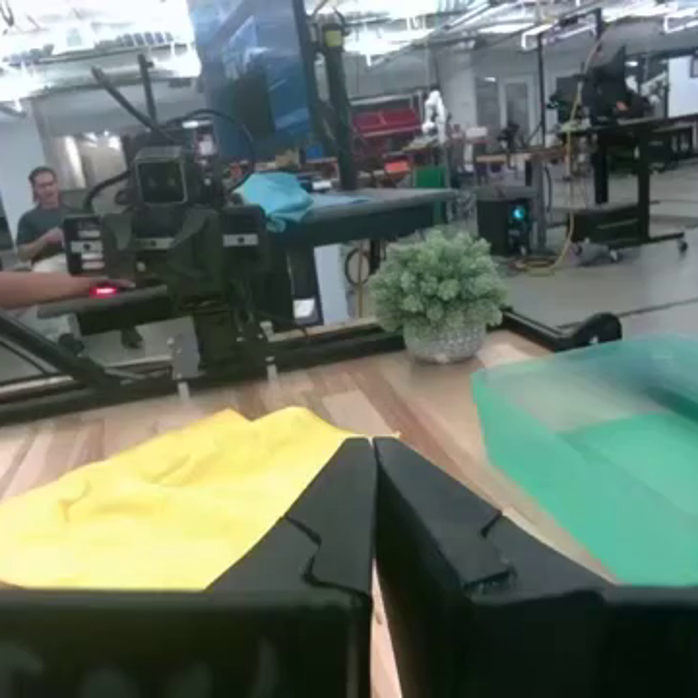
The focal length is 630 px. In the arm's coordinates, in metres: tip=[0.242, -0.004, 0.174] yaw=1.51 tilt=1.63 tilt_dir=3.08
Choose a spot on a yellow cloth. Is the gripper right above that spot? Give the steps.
Yellow cloth: pixel (158, 514)
Spot straight below the gripper: below the image
Offset right in the image: about -0.143 m
Offset up in the image: about 0.305 m
Image right, in the arm's axes = (cos(yaw), sin(yaw)) = (cos(1.51), sin(1.51)) = (0.061, 0.998)
Image up, in the arm's axes = (-sin(yaw), cos(yaw)) = (-0.998, 0.061)
Move = offset right * image right + offset up * image up = -0.143 * (0.061, 0.998) + 0.305 * (-0.998, 0.061) = (-0.313, -0.124) m
Target = tip + move = (0.242, -0.004) + (-0.313, -0.124) = (-0.071, -0.128) m
Length of the move = sqrt((-0.313)^2 + (-0.124)^2) = 0.337 m
Lined up (within 0.02 m)? 0.337 >= 0.02, so no
